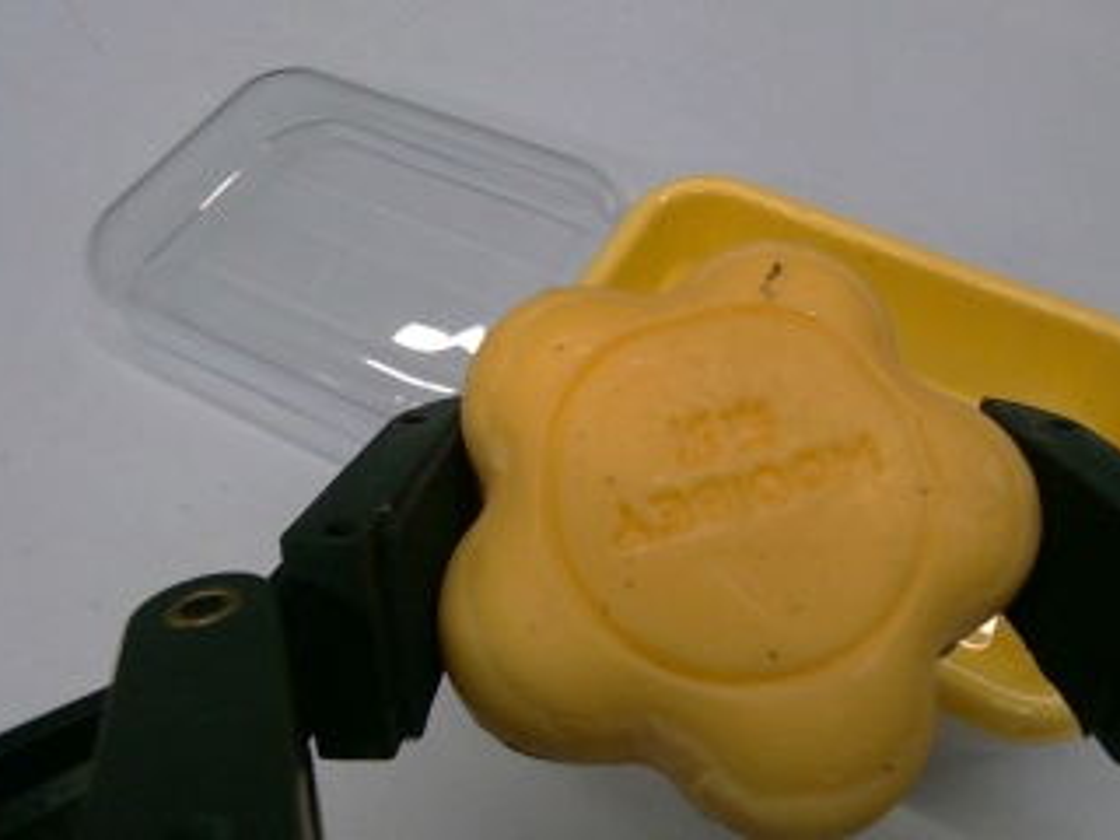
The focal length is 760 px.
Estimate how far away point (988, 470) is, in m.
0.068
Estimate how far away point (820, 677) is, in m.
0.060
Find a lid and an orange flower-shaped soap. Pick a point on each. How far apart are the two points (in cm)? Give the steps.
Lid: at (344, 225), depth ~ 22.7 cm
Orange flower-shaped soap: at (750, 533), depth ~ 6.4 cm
Gap in the image plane ~ 12.2 cm
Depth gap = 22.7 - 6.4 = 16.3 cm
Straight-line distance = sqrt(gap in the image plane**2 + depth gap**2) = sqrt(12.2**2 + 16.3**2) = 20.4 cm
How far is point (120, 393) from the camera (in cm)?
20.1
